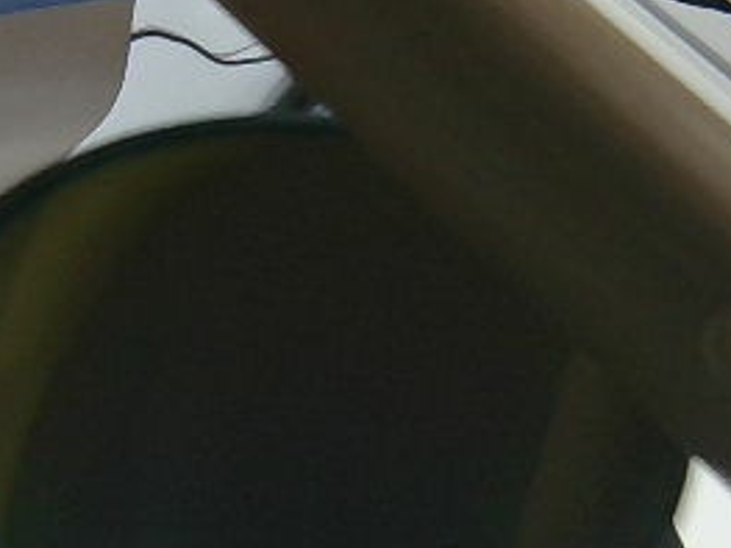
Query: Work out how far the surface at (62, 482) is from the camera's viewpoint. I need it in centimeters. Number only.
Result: 16.6
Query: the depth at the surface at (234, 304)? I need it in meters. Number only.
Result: 0.166
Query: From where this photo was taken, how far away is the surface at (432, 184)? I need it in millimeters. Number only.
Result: 132
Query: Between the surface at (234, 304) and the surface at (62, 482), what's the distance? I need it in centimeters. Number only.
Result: 3.3
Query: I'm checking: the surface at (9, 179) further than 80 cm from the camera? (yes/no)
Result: no
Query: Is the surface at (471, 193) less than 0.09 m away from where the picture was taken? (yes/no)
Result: no
